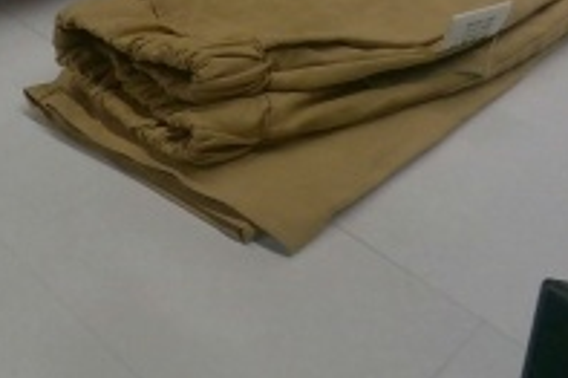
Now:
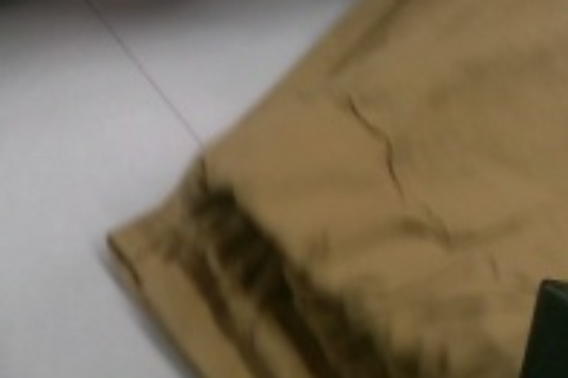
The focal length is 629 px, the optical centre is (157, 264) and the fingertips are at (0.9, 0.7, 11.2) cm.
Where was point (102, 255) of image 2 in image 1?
[25, 109]
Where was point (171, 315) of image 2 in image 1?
[65, 114]
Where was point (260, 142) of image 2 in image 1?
[86, 3]
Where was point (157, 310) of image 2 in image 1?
[56, 115]
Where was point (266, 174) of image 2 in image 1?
[90, 15]
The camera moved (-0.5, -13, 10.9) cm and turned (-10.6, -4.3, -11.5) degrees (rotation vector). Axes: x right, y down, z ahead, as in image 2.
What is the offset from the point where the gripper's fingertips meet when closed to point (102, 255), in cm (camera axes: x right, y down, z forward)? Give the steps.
In image 1: (25, 109)
Lens distortion: small
With the camera's turn undone = (25, 109) rotated by (10.6, 4.3, 11.5) degrees = (113, -39)
Shift in y = -39 - 255 = -294 px
Pixels from centre = -39 - 264 = -303 px
Depth = (focal length * move down - pixels from centre * move ahead) / shift = (629 * (-13) - (-303) * 10.9) / (-294) = (-8177 - (-3302.7)) / (-294) = -4874.3 / (-294) = 16.6 cm
Right of the camera = (x - centre x) * depth / focal length = (102 - 157) * 16.6 / 629 = -1.5 cm
Down from the camera = (y - centre y) * depth / focal length = (255 - 264) * 16.6 / 629 = -0.2 cm
Offset = (right, down, depth) - fingertips = (-1.5, -0.2, 16.6) - (0.9, 0.7, 11.2) = (-2.4, -0.9, 5.4) cm
Between the fingers? no
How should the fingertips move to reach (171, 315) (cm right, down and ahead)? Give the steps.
In image 1: (65, 114)
Lens distortion: small
With the camera's turn undone = (65, 114) rotated by (10.6, 4.3, 11.5) degrees = (154, -26)
Shift in y = -26 - 315 = -341 px
Pixels from centre = -26 - 264 = -290 px
Depth = (focal length * move down - pixels from centre * move ahead) / shift = (629 * (-13) - (-290) * 10.9) / (-341) = (-8177 - (-3161)) / (-341) = -5016 / (-341) = 14.7 cm
Right of the camera = (x - centre x) * depth / focal length = (171 - 157) * 14.7 / 629 = 0.3 cm
Down from the camera = (y - centre y) * depth / focal length = (315 - 264) * 14.7 / 629 = 1.2 cm
Offset = (right, down, depth) - fingertips = (0.3, 1.2, 14.7) - (0.9, 0.7, 11.2) = (-0.6, 0.5, 3.5) cm
Between the fingers? no
